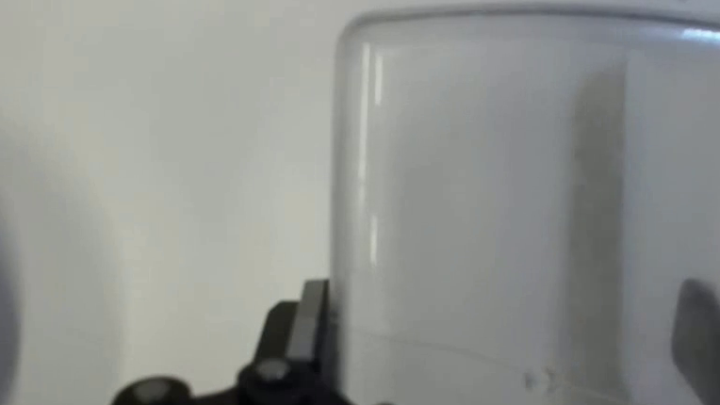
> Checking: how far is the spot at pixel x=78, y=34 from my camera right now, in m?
The depth is 0.323 m.
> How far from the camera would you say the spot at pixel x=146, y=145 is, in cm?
Roughly 31.9 cm from the viewpoint.
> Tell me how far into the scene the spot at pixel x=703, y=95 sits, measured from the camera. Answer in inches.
It's 8.3 in away.
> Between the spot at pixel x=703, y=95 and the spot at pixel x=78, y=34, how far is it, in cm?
roughly 26.2 cm
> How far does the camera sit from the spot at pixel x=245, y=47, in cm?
It's 31.3 cm away.
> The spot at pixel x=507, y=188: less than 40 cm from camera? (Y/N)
Y
